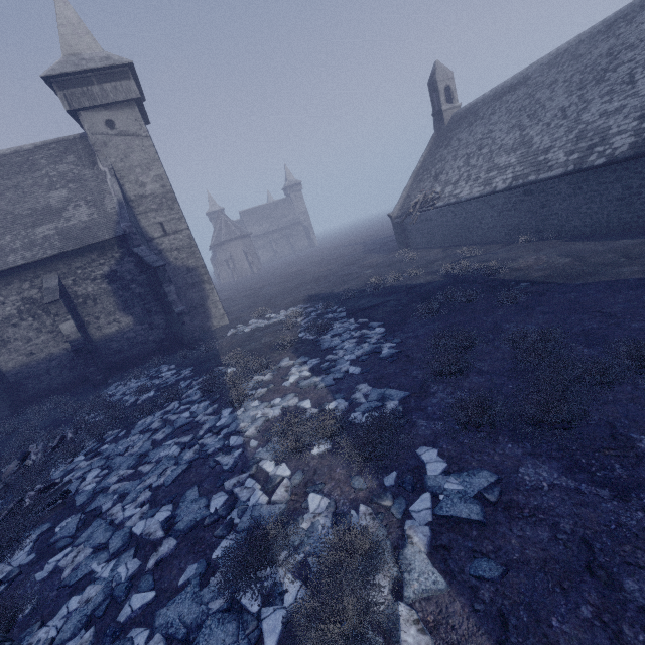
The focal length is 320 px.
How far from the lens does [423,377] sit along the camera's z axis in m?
7.38

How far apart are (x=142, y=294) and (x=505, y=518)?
18952 millimetres

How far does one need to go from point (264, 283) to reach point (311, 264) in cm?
707

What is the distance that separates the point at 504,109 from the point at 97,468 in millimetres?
27155

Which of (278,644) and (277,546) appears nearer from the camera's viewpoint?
(278,644)

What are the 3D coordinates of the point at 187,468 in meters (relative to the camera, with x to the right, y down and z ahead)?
(-3.01, 3.25, 7.21)

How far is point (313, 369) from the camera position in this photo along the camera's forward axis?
401 inches

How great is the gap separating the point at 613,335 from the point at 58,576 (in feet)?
37.7

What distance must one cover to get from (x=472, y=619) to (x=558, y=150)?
740 inches

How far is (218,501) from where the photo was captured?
5840 millimetres

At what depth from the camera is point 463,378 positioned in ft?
23.4

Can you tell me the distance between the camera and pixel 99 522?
250 inches

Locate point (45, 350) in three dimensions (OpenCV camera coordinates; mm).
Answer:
(-14502, 1453, 16906)

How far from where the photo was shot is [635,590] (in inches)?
119

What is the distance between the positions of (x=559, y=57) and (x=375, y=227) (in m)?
59.4

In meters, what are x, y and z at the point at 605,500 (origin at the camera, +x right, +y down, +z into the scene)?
(3.38, 2.13, 3.86)

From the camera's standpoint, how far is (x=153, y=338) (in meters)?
18.5

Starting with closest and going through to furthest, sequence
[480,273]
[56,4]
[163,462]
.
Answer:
[163,462] → [480,273] → [56,4]

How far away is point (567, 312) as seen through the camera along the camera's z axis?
8.41 meters

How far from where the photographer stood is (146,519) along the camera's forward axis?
235 inches

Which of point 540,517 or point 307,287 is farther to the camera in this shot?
point 307,287

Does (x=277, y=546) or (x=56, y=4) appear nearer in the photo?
(x=277, y=546)

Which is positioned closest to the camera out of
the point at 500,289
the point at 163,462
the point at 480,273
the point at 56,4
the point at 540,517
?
the point at 540,517
